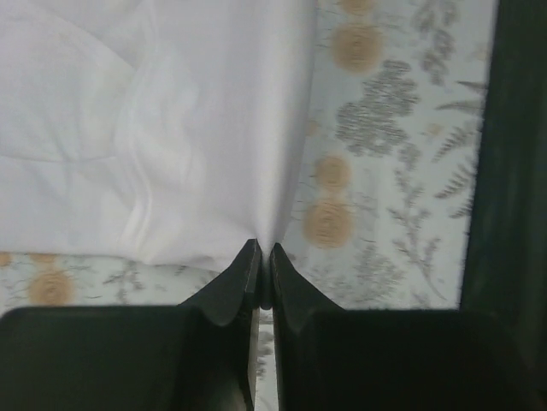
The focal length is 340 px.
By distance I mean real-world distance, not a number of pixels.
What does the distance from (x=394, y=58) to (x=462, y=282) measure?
191 millimetres

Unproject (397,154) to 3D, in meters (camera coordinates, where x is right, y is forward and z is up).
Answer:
(0.106, 0.272, 0.044)

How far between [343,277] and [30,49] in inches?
12.78

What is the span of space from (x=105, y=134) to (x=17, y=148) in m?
0.078

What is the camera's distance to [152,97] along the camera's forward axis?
27.1 cm

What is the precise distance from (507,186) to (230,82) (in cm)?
23.9

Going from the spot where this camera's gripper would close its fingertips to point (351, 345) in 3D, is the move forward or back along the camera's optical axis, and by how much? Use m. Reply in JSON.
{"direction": "back", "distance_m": 0.118}

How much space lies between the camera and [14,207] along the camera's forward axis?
27.8 centimetres

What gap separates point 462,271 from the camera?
0.883ft

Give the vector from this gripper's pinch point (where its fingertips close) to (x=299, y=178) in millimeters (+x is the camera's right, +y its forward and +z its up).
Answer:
(28, 124, 42)

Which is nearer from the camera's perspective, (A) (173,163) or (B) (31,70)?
(A) (173,163)

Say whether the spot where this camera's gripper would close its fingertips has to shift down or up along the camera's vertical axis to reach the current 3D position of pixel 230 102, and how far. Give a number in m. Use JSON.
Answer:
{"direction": "up", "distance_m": 0.102}

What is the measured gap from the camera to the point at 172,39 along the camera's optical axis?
0.895 ft

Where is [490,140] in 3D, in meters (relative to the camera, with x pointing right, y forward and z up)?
(0.182, 0.270, 0.055)

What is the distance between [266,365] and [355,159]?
183 mm

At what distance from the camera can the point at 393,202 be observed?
271mm

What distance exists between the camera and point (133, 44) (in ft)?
0.904

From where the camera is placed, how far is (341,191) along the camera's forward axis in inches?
10.73

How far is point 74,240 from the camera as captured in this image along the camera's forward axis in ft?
0.911

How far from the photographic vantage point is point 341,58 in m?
0.274

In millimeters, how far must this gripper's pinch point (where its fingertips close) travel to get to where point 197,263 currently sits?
128

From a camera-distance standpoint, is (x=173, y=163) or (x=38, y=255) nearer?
(x=173, y=163)

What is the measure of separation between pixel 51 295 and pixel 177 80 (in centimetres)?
20.8

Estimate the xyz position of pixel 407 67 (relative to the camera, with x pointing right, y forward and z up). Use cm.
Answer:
(11.5, 27.2, 11.6)
